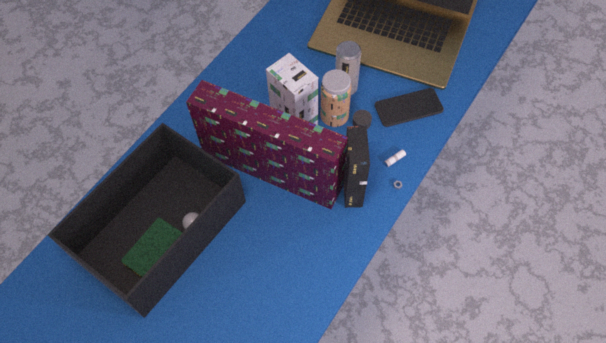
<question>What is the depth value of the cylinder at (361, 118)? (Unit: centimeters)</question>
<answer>125 cm.</answer>
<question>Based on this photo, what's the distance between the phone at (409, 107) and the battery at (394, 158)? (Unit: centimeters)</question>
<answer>14 cm.</answer>
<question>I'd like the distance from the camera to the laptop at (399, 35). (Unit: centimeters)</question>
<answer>137 cm.</answer>
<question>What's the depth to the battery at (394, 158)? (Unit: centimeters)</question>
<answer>120 cm.</answer>
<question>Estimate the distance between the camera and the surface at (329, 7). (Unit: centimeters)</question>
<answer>142 cm.</answer>
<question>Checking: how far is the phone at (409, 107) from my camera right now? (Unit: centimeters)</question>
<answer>127 cm.</answer>
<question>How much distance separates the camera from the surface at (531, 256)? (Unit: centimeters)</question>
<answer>192 cm.</answer>
